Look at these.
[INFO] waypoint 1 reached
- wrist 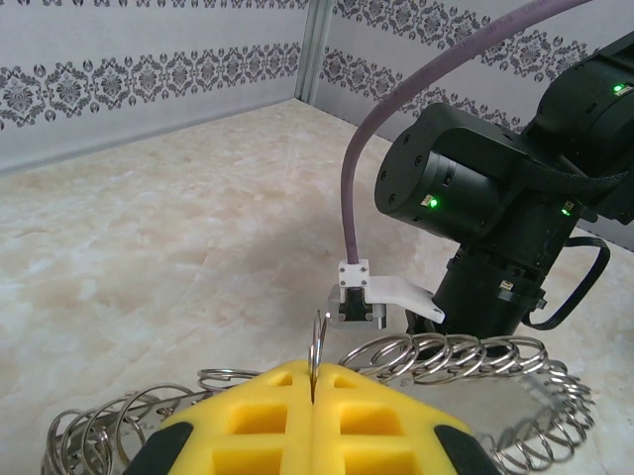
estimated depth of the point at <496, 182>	21.8 centimetres
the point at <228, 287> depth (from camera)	38.6 centimetres
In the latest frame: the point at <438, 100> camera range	75.8 centimetres
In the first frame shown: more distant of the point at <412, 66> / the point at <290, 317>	The point at <412, 66>
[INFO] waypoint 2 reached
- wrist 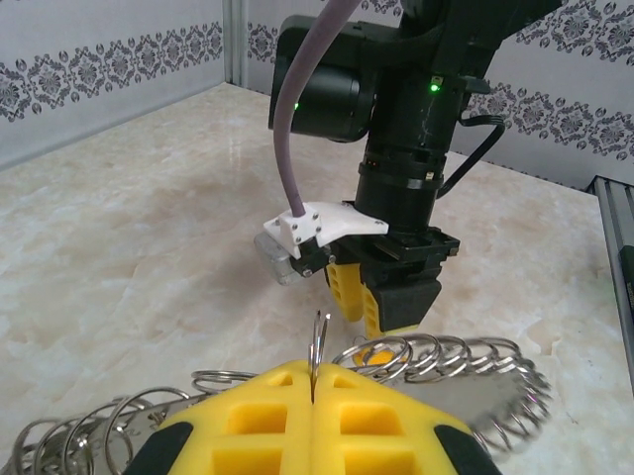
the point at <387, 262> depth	25.8 centimetres
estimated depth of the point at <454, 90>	23.1 centimetres
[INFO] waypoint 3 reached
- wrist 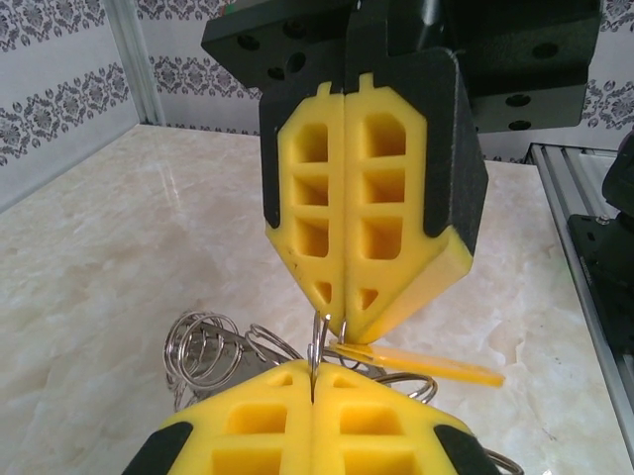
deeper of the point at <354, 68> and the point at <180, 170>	The point at <180, 170>
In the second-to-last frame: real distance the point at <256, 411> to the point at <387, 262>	19.6 centimetres
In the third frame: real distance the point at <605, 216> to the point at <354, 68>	49.8 centimetres
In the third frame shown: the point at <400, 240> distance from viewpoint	9.4 centimetres
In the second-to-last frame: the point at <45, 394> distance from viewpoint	27.5 centimetres
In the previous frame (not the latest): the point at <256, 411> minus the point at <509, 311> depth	-31.6 centimetres
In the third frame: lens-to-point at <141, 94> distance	78.0 centimetres
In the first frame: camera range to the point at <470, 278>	25.0 centimetres
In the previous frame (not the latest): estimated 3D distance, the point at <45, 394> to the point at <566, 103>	76.5 centimetres
